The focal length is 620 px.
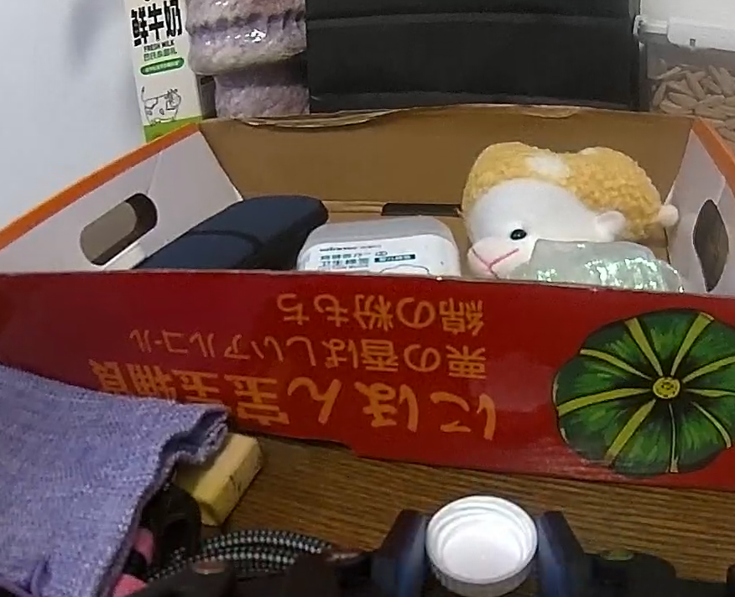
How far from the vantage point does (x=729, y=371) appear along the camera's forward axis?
145 mm

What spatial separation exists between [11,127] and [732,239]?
1067 millimetres

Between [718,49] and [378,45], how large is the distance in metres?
0.253

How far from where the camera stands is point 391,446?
199 mm

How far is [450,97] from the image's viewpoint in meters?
0.458

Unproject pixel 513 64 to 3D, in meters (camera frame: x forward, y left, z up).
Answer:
(0.426, -0.099, 0.174)

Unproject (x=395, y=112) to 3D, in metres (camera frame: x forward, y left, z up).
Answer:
(0.376, -0.014, 0.115)

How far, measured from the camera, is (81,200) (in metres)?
0.323

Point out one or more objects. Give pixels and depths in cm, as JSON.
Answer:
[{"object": "white bottle cap", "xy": [482, 547], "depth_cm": 12.8}, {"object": "purple knitted pouch", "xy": [28, 478], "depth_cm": 18.3}, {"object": "red-and-orange cardboard box", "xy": [395, 378], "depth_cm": 18.2}]

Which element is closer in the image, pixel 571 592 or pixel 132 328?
pixel 571 592

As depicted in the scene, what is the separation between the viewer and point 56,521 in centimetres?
15.6

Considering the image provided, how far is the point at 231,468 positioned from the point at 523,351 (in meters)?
0.101

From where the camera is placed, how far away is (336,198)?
421 millimetres

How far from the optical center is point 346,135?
39.8cm

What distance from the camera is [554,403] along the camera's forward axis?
16.9 centimetres

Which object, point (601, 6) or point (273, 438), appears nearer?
point (273, 438)

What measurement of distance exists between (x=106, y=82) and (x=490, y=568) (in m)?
0.839

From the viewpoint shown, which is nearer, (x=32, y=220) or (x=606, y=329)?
(x=606, y=329)
